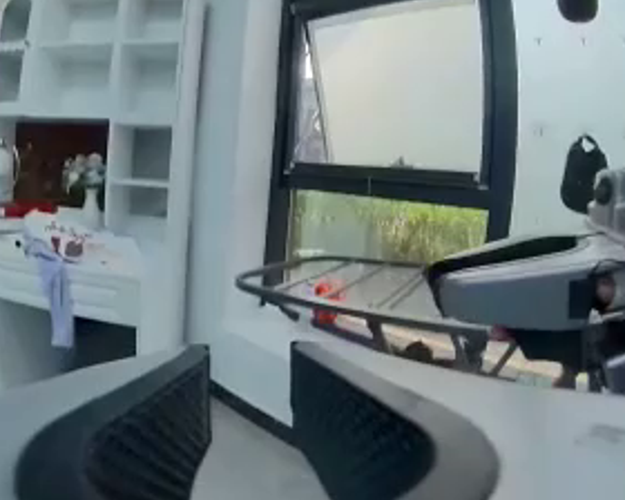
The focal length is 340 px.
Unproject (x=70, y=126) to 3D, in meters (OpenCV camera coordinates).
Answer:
(-1.334, -0.659, 1.464)

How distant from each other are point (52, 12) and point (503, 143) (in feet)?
6.15

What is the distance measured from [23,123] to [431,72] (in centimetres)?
197.5

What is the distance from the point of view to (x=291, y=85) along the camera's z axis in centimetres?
138.9

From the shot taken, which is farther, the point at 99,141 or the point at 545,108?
the point at 99,141

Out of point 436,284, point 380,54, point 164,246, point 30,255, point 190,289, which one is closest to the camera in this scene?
point 436,284

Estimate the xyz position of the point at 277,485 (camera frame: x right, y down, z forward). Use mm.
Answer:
(-88, 839, 1112)

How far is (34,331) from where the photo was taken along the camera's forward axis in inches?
43.90

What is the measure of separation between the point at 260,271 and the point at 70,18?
4.909 feet

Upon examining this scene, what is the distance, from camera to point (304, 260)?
3.388 feet

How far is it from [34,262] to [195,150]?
824 millimetres

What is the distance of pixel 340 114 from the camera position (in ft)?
4.81

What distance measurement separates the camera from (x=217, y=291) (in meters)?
1.42

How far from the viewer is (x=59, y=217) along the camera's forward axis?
3.060 ft

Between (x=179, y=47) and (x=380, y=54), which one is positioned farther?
(x=380, y=54)

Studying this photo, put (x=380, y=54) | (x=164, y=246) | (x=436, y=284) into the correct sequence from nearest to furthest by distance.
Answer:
(x=436, y=284) → (x=164, y=246) → (x=380, y=54)

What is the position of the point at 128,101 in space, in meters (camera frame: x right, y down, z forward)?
(-0.741, -0.597, 1.139)

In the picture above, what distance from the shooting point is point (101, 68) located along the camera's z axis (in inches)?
46.08

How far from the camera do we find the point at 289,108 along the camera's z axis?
1412 mm

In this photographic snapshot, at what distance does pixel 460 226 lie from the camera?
1284mm

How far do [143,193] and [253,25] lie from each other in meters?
0.88

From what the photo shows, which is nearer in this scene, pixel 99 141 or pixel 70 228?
pixel 70 228

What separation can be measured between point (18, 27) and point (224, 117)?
105.9 centimetres
